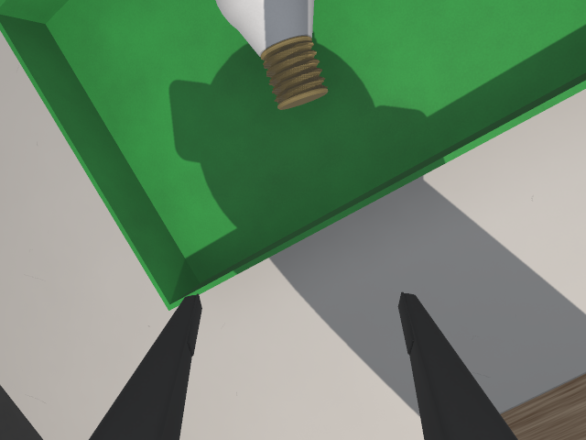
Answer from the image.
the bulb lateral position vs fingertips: 8 mm left
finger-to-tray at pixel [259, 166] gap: 126 mm
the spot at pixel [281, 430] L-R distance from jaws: 10 mm left
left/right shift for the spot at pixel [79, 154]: 119 mm left
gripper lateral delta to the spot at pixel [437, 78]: 66 mm right
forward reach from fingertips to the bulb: 110 mm
